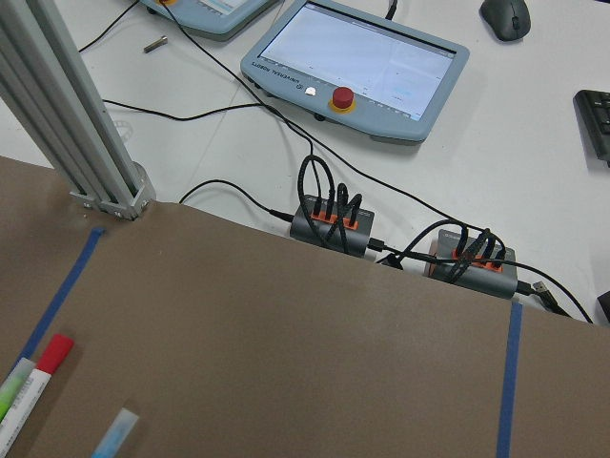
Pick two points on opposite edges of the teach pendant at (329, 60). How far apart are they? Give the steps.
Actual size ≈ 29.8 cm
Opposite edges: (261, 37), (445, 101)
Size in pixels = √((445 - 261)² + (101 - 37)²) = 195 px
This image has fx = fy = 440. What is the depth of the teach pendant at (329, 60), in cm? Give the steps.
Depth = focal length × actual size / size in pixels = 440 × 29.8 / 195 = 67.2 cm
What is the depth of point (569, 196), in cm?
60.3
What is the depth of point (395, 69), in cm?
66.2
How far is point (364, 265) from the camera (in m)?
0.42
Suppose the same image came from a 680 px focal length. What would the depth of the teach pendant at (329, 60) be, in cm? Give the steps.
Depth = focal length × actual size / size in pixels = 680 × 29.8 / 195 = 103.9 cm
